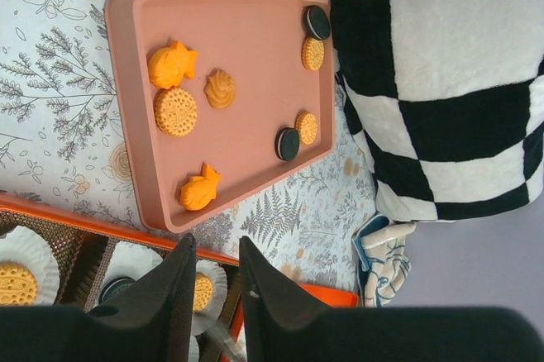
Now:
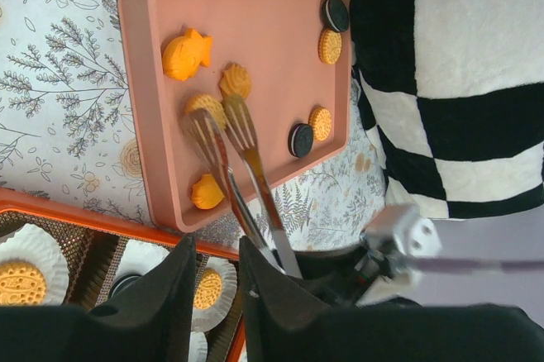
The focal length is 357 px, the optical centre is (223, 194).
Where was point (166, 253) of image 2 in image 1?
[157, 254]
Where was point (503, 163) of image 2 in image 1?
[485, 162]
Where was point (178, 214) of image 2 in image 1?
[167, 215]
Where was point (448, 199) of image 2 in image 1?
[436, 200]
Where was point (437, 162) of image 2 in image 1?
[423, 163]
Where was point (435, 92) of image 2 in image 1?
[415, 95]
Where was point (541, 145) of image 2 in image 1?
[520, 145]
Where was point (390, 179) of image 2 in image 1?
[379, 183]
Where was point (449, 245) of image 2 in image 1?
[440, 246]
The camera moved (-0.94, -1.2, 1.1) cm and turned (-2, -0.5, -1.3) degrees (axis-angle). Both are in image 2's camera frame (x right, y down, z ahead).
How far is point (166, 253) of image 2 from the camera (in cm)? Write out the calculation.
Match in image 1: (157, 254)
Lens distortion: small
Without the rotation = (157, 254) rotated by (2, 0.5, 1.3) degrees = (159, 240)
Disparity in y = 240 − 253 = -13 px
Pixels from centre = 240 − 194 = 46 px
Depth = (focal length × move down − pixels from centre × move ahead) ÷ disparity = (357 × (-1.2) − 46 × 1.1) ÷ (-13) = (-428.4 − 50.6) ÷ (-13) = -479 ÷ (-13) = 36.8 cm
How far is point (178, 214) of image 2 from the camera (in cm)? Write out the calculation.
Match in image 1: (167, 215)
Lens distortion: small
Without the rotation = (167, 215) rotated by (2, 0.5, 1.3) degrees = (170, 201)
Disparity in y = 201 − 214 = -13 px
Pixels from centre = 201 − 194 = 7 px
Depth = (focal length × move down − pixels from centre × move ahead) ÷ disparity = (357 × (-1.2) − 7 × 1.1) ÷ (-13) = (-428.4 − 7.7) ÷ (-13) = -436.1 ÷ (-13) = 33.5 cm
